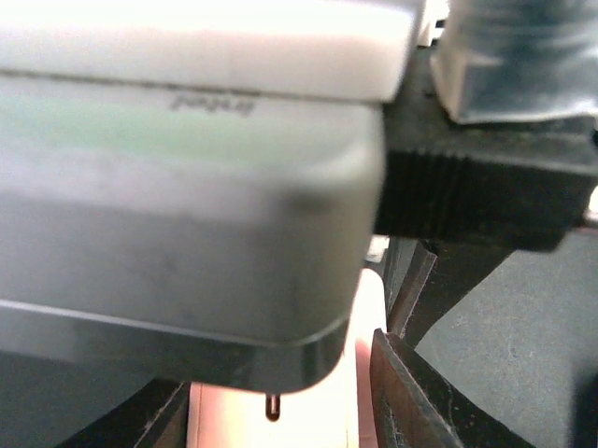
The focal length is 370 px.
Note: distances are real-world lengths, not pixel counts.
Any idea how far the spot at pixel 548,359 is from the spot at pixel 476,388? ~3.9 centimetres
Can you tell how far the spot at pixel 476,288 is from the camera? ~19.5 centimetres
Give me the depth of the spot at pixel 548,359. ~18.2 centimetres
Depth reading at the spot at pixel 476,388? ~17.9 centimetres
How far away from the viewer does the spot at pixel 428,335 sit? ~18.8 centimetres
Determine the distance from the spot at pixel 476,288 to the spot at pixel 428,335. ~3.7 centimetres
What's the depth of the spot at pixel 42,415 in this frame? ~18.2 centimetres
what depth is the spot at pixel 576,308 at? ~18.9 centimetres
